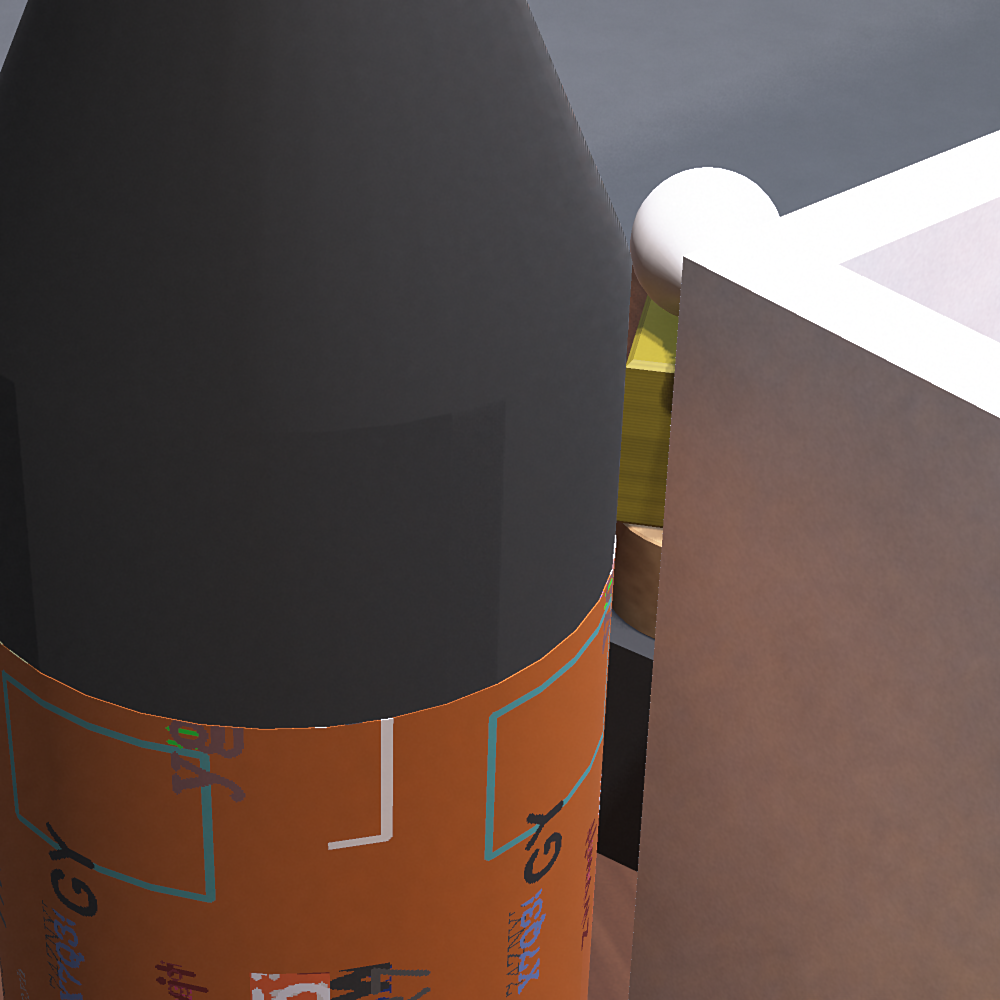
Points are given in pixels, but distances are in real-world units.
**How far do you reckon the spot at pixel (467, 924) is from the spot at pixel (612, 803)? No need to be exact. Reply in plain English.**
Roughly 18 centimeters.

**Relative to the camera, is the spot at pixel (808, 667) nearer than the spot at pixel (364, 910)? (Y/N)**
N

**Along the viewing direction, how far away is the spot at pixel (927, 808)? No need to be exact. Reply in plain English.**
Roughly 31 centimeters from the viewpoint.

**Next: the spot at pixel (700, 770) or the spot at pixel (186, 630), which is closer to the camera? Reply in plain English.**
the spot at pixel (186, 630)

